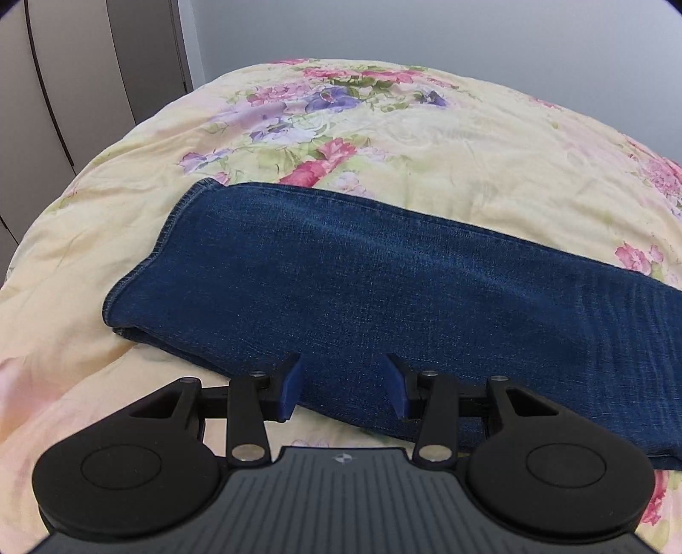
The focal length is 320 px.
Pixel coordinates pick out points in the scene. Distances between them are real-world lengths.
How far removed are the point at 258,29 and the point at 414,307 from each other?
2401 millimetres

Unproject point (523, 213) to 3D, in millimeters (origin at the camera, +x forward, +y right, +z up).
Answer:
(282, 185, 73)

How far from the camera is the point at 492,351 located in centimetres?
19.2

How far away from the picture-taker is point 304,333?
19.7cm

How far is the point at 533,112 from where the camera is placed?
49.4cm

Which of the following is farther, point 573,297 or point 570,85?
point 570,85

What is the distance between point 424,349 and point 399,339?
0.02 metres

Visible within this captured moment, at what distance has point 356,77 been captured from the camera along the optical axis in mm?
533

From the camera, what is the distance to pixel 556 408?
6.9 centimetres

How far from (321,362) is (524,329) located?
14.6 centimetres

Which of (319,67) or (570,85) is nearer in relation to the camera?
(319,67)

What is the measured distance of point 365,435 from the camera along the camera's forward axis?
0.524ft

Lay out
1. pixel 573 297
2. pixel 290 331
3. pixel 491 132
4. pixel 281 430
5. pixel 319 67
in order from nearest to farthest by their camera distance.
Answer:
pixel 281 430
pixel 290 331
pixel 573 297
pixel 491 132
pixel 319 67

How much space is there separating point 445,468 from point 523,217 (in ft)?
0.96

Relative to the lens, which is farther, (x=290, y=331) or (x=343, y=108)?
(x=343, y=108)

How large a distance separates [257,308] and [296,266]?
0.04 m

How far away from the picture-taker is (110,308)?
185 millimetres

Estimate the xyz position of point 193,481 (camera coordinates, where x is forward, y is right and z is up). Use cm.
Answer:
(4.8, -2.9, -3.8)

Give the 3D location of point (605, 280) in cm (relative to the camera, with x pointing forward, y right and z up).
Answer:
(23.0, 25.4, 0.4)

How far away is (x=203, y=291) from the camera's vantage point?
0.703 feet

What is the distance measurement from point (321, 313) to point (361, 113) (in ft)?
1.12

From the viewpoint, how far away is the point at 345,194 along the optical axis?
0.27m

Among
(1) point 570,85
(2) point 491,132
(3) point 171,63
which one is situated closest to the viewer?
(2) point 491,132
